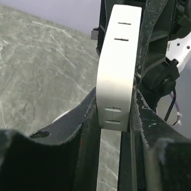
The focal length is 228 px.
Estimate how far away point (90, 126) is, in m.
0.084
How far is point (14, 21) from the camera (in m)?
0.652
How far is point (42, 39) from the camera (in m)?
0.636
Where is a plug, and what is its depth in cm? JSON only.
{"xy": [118, 59], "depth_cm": 10.7}
